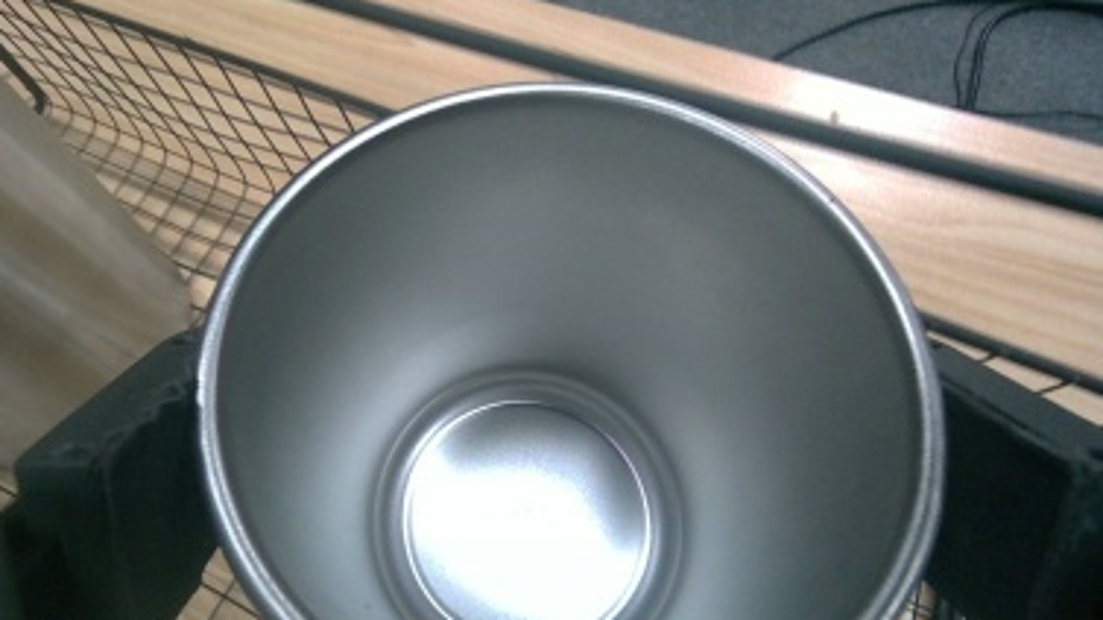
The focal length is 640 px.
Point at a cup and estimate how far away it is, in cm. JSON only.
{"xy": [571, 296], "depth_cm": 10.1}
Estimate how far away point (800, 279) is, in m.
0.081
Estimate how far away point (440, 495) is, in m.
0.112
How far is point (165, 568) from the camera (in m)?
0.066
